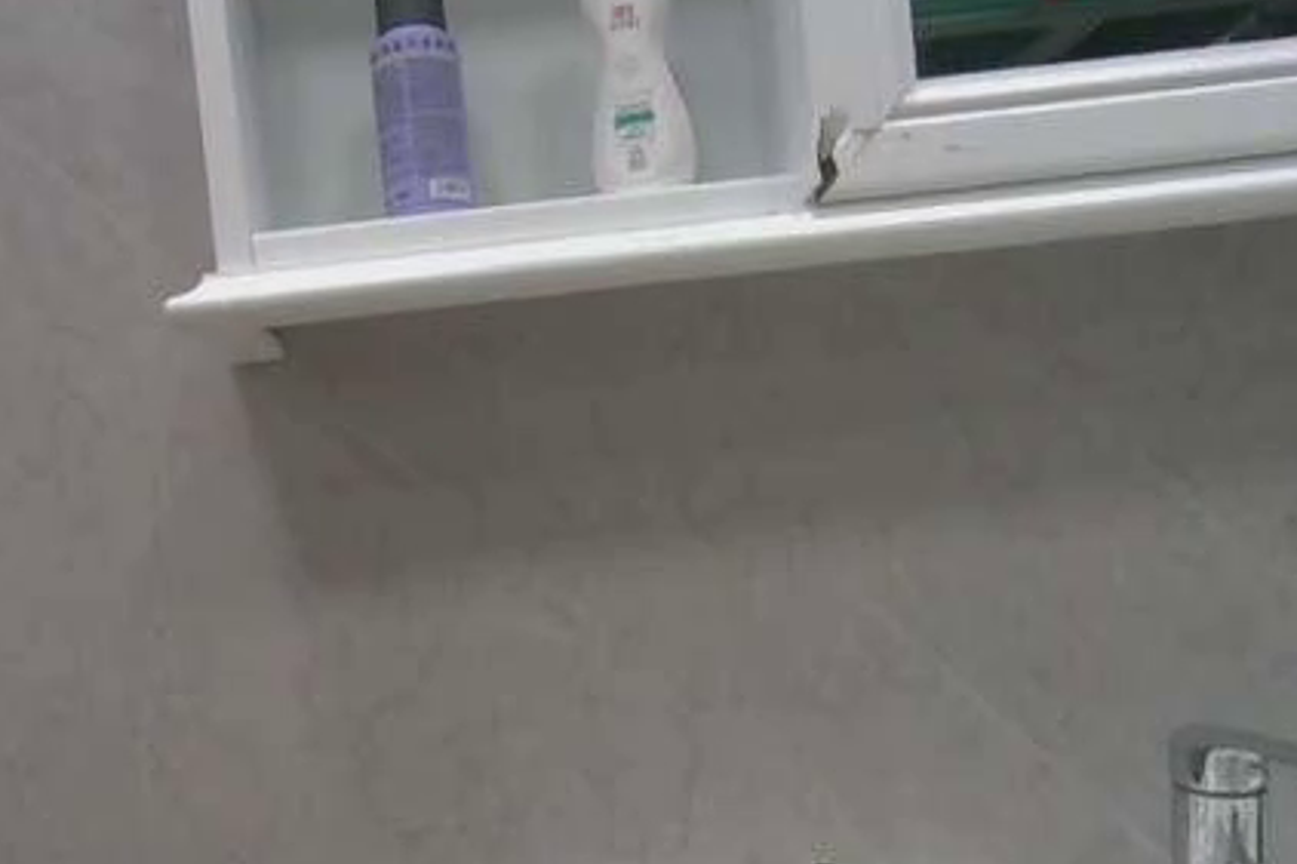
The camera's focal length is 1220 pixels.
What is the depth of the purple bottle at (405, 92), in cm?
58.3
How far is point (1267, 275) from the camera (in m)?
0.650
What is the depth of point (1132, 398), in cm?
65.5
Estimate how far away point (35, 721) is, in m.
0.678
